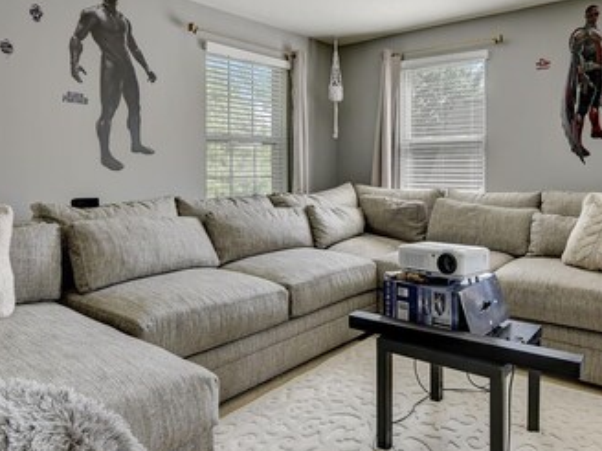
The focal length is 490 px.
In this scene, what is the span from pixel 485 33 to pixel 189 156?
8.39 ft

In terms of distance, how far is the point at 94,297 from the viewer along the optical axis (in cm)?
239

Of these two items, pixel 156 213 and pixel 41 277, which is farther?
pixel 156 213

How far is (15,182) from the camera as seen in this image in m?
3.01

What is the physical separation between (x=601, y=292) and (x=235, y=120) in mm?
2953

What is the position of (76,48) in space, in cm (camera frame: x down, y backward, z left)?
(-111, -315, 136)

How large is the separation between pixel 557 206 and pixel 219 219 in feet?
7.17

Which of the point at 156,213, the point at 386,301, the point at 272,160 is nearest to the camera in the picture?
the point at 386,301

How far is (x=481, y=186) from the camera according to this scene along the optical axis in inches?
155

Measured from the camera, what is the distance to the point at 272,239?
3255mm

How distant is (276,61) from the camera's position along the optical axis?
4228mm

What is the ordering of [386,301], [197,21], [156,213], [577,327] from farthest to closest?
[197,21] > [156,213] > [577,327] > [386,301]

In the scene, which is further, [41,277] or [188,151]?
[188,151]

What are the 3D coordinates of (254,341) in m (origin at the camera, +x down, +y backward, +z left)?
(0.55, -2.51, 0.20)

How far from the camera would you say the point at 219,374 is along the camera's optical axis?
2382mm

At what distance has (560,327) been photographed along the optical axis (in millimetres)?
2377

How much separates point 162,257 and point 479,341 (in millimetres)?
1697

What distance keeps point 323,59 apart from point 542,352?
388cm

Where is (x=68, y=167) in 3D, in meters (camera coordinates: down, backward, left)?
(-0.38, -3.21, 1.38)

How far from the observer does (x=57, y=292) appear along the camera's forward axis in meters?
2.48

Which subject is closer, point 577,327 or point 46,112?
point 577,327

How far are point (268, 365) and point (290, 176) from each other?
2.23 m

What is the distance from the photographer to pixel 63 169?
3.19 metres
